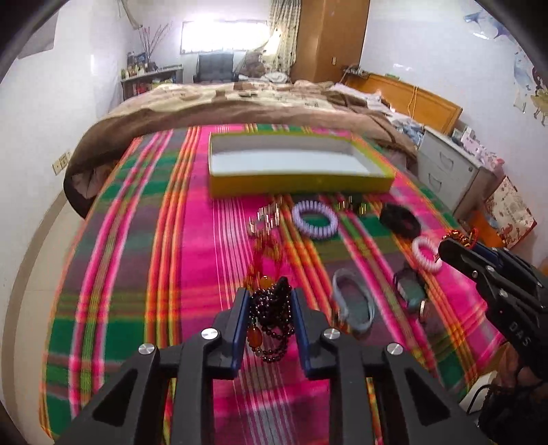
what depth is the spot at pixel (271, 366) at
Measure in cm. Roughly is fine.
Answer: 13 cm or so.
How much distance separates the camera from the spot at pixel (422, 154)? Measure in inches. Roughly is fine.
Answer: I'd estimate 35 in.
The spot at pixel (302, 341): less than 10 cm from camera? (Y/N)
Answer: Y
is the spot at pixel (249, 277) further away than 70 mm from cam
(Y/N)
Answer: Y
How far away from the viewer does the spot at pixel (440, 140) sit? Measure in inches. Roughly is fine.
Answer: It's about 29 in away.
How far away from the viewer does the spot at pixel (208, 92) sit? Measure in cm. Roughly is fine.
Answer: Depth: 90 cm.
